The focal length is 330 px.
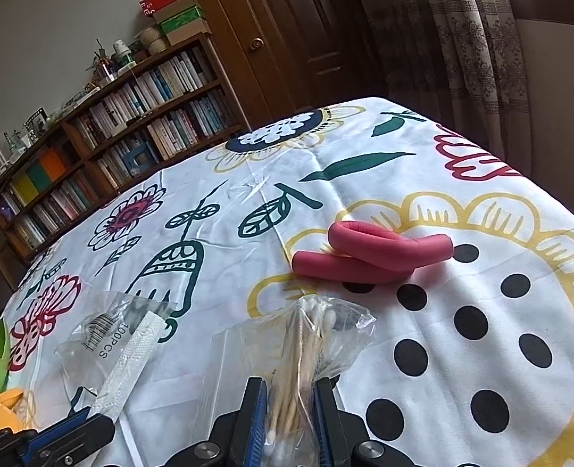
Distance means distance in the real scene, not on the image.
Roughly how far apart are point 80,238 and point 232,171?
1.000 feet

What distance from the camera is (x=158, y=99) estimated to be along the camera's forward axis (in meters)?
1.450

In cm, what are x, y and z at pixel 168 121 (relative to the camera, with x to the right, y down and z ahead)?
(-58.0, -58.5, 150.8)

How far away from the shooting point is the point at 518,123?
37.86 inches

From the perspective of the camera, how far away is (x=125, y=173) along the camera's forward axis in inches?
62.28

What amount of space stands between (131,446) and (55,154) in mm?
1864

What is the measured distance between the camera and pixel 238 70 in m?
1.560

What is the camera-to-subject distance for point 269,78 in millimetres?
1621

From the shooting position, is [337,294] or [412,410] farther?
[337,294]

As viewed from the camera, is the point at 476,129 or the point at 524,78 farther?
the point at 476,129

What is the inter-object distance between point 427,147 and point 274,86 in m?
1.536

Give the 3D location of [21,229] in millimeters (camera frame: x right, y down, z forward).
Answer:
(-1663, -130, 1575)

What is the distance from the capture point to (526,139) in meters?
0.972

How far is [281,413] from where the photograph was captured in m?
0.104

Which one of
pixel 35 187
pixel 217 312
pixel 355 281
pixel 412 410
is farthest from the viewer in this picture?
pixel 35 187

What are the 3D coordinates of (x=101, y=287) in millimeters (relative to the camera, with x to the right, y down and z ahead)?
(-196, 49, 305)

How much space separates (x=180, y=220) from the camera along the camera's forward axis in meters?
0.349

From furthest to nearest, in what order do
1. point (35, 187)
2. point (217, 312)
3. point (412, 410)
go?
point (35, 187) > point (217, 312) > point (412, 410)

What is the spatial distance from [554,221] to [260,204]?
24.6cm

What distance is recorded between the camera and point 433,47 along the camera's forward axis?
1.151 metres

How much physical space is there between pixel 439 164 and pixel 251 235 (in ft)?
0.579

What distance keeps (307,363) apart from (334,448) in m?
0.046

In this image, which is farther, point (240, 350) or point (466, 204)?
point (466, 204)
